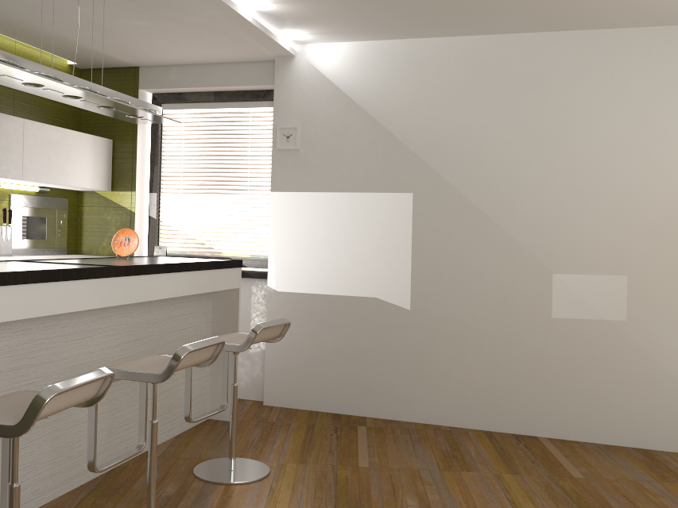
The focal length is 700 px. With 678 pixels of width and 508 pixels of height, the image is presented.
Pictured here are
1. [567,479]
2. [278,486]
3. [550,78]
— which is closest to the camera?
[278,486]

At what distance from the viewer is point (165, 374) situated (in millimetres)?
2803

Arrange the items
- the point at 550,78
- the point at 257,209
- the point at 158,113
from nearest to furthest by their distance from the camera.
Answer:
1. the point at 158,113
2. the point at 550,78
3. the point at 257,209

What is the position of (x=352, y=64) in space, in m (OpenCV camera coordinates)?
(0.10, -1.39, 5.18)

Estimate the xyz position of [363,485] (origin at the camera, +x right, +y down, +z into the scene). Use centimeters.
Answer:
(13, 123, 375)

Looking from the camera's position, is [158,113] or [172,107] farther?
[172,107]

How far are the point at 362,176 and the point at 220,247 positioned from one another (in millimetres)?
1431

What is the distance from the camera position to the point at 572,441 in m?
4.77

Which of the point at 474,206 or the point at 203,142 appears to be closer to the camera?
the point at 474,206

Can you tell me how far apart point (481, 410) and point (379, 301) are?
41.1 inches

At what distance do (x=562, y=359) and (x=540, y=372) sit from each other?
17 centimetres

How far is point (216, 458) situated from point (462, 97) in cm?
292

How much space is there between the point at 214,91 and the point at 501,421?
134 inches

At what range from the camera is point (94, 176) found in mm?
5635

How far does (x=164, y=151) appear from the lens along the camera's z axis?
5956 mm

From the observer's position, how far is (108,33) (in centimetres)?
484

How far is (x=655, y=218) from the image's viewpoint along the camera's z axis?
4.63 metres

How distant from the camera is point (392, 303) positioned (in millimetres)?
5121

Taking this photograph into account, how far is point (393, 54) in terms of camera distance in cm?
509

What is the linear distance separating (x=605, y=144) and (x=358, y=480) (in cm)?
271

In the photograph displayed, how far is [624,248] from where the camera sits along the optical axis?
15.4ft

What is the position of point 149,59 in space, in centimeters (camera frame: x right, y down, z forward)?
(-151, -154, 555)
